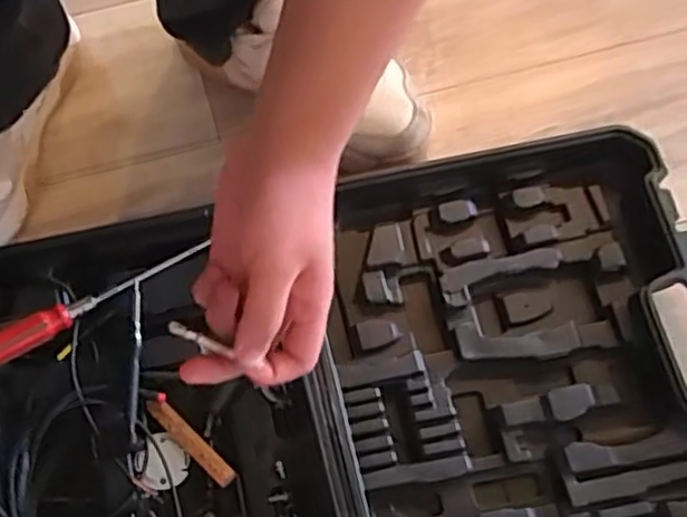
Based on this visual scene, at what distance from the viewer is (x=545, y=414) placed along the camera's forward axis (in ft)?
2.021

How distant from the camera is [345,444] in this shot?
0.569m

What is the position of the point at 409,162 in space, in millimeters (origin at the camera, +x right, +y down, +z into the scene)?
(57, -83, 716)

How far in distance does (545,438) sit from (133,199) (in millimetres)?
437

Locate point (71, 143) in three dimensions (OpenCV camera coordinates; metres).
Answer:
(-0.272, -0.112, 0.731)

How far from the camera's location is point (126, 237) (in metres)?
0.668

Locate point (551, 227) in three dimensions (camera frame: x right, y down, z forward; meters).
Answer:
(0.187, -0.023, 0.722)

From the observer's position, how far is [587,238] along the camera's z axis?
723mm

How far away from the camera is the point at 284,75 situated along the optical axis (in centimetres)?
40.4

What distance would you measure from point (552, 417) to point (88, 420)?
14.97 inches

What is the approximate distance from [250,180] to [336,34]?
0.274 feet

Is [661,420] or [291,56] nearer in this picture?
[291,56]

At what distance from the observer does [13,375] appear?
601mm

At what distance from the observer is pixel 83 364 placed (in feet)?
1.946

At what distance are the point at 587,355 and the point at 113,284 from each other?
0.429 meters

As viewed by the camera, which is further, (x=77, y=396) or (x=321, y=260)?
(x=77, y=396)

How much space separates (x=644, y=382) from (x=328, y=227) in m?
0.372

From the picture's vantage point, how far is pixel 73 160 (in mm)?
723

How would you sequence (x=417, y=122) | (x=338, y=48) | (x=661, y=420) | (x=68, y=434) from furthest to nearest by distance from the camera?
(x=417, y=122)
(x=661, y=420)
(x=68, y=434)
(x=338, y=48)

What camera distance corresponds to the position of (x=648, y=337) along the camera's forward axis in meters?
0.655

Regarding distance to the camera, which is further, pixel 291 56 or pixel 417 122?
pixel 417 122

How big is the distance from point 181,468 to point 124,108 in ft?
1.231

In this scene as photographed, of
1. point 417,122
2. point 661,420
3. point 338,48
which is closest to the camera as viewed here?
point 338,48
